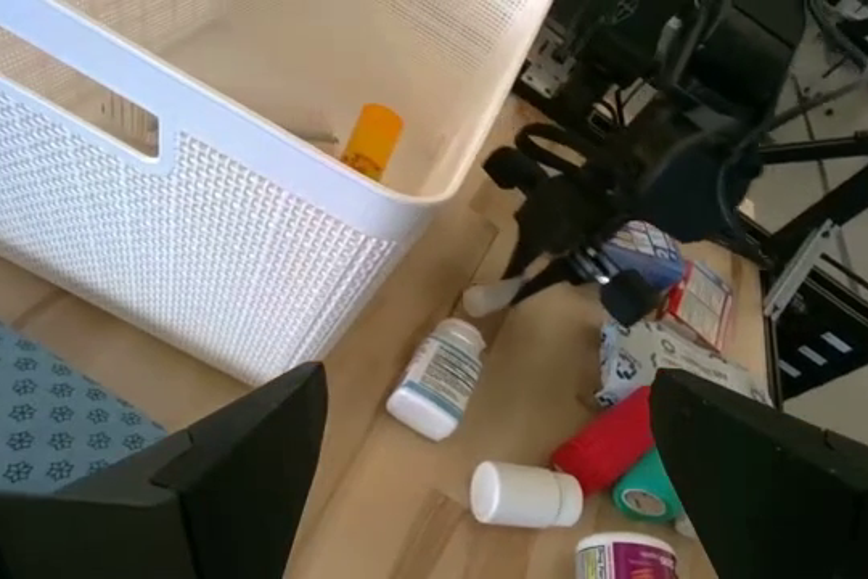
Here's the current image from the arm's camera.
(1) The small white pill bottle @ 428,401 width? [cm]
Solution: Maybe 4.4cm.
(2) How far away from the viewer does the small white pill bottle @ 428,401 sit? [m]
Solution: Roughly 0.332m.
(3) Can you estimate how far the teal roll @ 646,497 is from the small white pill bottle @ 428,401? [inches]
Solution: Around 7.3in, point to point.
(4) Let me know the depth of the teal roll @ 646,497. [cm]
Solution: 38.0cm, roughly.
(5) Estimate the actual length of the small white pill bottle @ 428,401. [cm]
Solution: Maybe 8.1cm.
